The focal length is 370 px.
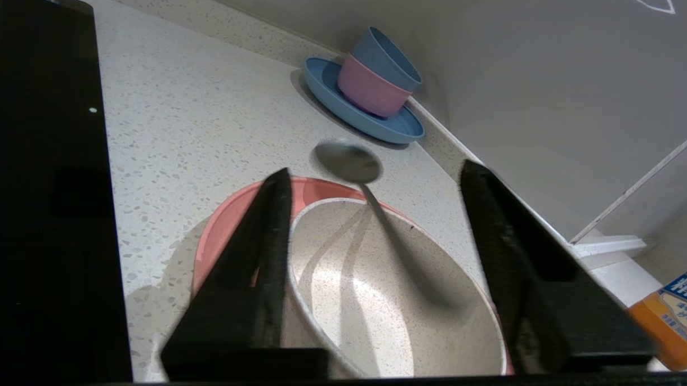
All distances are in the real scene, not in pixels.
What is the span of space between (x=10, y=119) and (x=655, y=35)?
1.711 feet

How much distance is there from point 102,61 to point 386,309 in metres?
0.292

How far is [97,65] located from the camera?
28.1 centimetres

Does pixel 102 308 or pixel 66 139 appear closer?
pixel 102 308

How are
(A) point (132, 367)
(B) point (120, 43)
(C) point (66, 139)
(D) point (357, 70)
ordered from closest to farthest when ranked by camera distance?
(A) point (132, 367), (C) point (66, 139), (B) point (120, 43), (D) point (357, 70)

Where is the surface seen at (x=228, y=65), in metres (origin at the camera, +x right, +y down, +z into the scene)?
(-0.133, -0.148, 0.428)

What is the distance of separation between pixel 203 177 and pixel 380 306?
14.7 cm

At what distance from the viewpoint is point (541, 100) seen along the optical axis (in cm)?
44.1

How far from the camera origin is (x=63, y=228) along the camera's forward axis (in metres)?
0.165

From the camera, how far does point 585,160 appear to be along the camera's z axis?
1.302 ft

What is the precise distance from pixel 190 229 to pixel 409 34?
1.752 ft

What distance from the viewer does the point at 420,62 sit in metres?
0.599

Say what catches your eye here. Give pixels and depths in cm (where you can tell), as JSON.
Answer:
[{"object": "cream bowl", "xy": [395, 305], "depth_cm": 22.6}, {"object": "pink plate", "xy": [226, 227]}, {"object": "metal spoon", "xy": [378, 215], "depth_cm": 21.1}]

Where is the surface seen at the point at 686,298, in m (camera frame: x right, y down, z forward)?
(0.379, 0.116, 0.396)

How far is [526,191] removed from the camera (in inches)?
17.91

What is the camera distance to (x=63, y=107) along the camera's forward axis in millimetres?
226

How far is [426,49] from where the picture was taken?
589 mm

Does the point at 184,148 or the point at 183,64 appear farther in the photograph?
the point at 183,64
